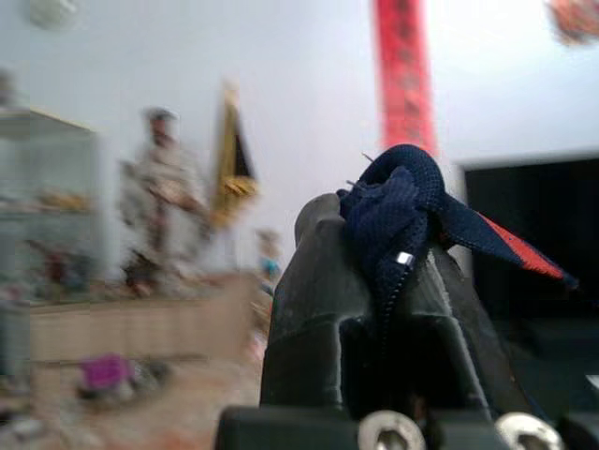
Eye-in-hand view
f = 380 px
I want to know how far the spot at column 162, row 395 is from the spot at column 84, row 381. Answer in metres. The actual distance between the spot at column 162, row 395 and the spot at column 84, row 381 is close to 0.179 metres.
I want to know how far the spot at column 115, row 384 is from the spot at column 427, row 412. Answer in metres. The actual distance between the spot at column 115, row 384 and the spot at column 427, row 412 is close to 0.952 metres.
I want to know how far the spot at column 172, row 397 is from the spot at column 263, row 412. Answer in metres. The actual distance between the spot at column 172, row 397 and the spot at column 263, row 412 is close to 0.942 metres.
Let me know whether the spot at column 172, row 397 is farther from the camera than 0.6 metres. Yes.
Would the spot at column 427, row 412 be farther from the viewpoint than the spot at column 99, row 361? No.
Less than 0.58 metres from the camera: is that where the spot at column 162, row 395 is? No.
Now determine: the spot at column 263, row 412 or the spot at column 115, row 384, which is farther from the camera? Comparing the spot at column 115, row 384 and the spot at column 263, row 412, the more distant object is the spot at column 115, row 384.
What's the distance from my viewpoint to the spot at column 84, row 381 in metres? The spot at column 84, row 381 lies at roughly 0.864 metres from the camera.
